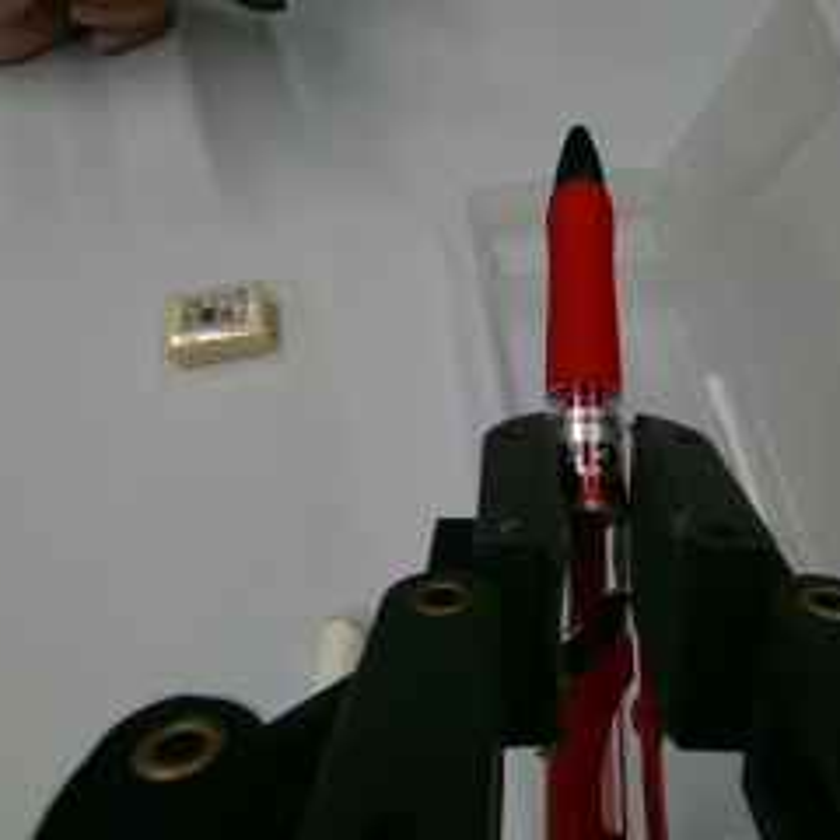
Q1. What depth does the camera see the red pen at?
1) 28 centimeters 2) 15 centimeters 3) 8 centimeters 4) 52 centimeters
A1. 3

Q2. What depth does the camera see the printed eraser at?
1) 12 centimeters 2) 25 centimeters
A2. 2

Q3. In the real world, how wide is the printed eraser?
1) 3 centimeters 2) 2 centimeters
A3. 1

